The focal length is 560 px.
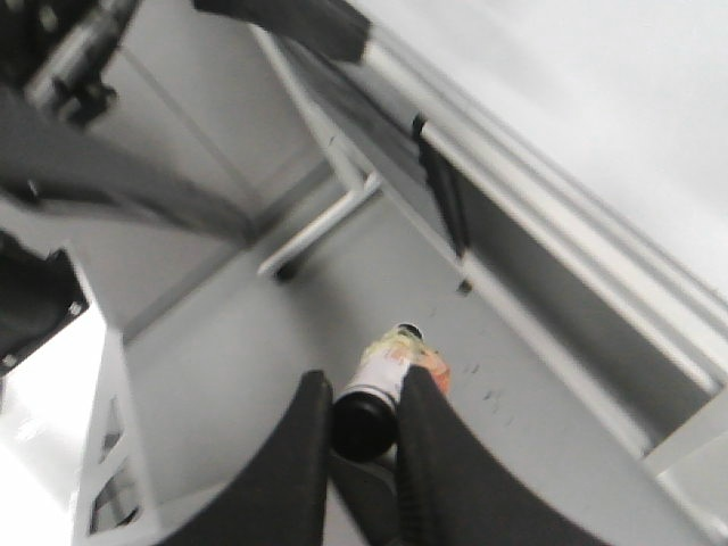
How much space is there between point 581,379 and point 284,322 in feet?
2.70

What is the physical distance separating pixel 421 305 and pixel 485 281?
1.731ft

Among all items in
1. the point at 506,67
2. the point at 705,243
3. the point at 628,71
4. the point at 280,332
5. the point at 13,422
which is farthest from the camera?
the point at 280,332

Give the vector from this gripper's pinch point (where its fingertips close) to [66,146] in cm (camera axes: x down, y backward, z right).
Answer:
(-6.5, -4.5, -8.8)

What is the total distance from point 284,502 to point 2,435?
514mm

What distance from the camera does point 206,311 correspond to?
1.41 metres

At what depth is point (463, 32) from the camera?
0.30m

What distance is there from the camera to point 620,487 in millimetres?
984

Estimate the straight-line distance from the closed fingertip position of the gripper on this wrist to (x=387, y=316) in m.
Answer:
1.15

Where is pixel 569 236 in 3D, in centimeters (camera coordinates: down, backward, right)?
(-1.6, -35.6, 12.8)

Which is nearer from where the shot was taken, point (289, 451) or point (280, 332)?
point (289, 451)

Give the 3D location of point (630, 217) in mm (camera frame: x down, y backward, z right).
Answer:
(-22, -283, 132)

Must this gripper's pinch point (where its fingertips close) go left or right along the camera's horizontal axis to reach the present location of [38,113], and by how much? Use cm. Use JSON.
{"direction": "left", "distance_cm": 9.1}

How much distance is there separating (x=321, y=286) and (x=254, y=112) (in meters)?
0.44

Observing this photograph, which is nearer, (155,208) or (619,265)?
(155,208)

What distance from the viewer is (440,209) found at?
632mm

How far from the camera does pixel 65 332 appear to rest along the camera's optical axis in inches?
19.02

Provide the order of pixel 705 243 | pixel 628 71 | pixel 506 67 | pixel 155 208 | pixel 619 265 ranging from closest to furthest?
pixel 155 208 < pixel 628 71 < pixel 705 243 < pixel 506 67 < pixel 619 265

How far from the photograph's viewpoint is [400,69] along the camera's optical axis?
0.44 meters

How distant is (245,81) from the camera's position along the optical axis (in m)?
1.06

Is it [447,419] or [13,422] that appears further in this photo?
[13,422]

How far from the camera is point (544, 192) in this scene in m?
0.36

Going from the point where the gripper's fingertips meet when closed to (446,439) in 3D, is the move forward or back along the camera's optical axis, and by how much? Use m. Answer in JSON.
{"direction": "back", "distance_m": 0.033}

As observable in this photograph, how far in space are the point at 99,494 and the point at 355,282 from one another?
85.4 centimetres

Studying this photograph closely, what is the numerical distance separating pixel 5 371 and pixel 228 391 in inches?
34.00

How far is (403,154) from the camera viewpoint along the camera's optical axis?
0.59 metres

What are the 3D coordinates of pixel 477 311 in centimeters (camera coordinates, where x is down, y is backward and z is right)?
(10.8, -120.3, 23.4)
